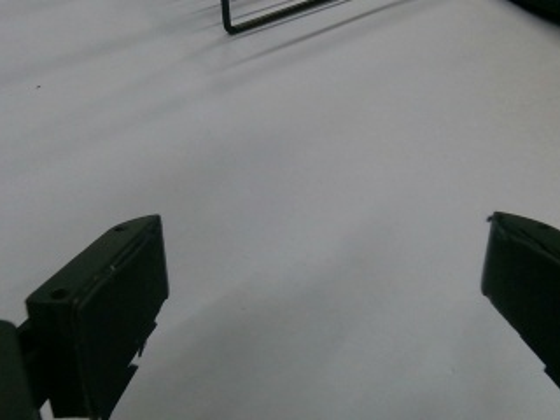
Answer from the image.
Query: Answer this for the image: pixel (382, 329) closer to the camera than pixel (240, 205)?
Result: Yep.
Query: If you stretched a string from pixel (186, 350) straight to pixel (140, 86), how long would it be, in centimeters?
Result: 13.6 centimetres.
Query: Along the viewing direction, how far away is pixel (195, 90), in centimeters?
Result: 19.5 centimetres.
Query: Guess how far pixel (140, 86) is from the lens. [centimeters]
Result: 19.5 centimetres.
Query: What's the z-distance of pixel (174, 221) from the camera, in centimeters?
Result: 15.1 centimetres.
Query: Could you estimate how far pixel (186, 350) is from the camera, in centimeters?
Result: 12.3 centimetres.
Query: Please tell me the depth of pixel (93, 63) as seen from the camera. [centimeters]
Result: 20.3 centimetres.
